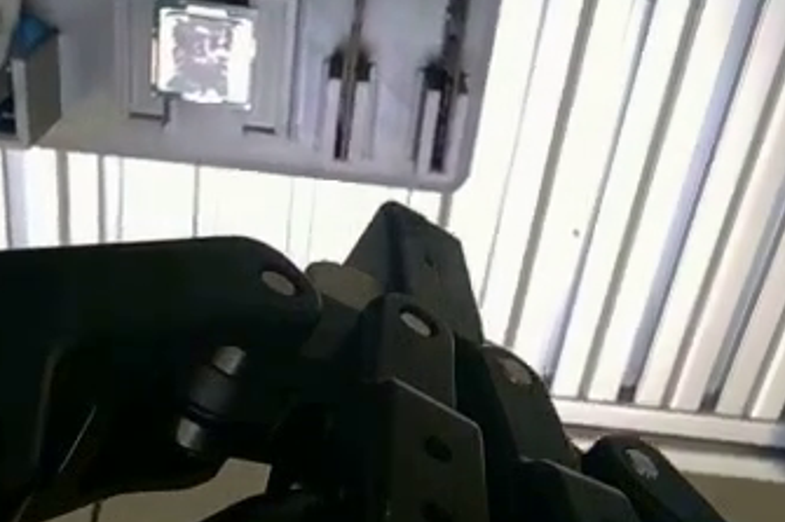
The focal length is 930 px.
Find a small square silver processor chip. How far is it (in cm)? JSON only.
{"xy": [207, 43], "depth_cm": 33.1}
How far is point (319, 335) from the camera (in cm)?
11.4
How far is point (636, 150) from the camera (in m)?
0.370
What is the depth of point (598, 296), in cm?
40.4
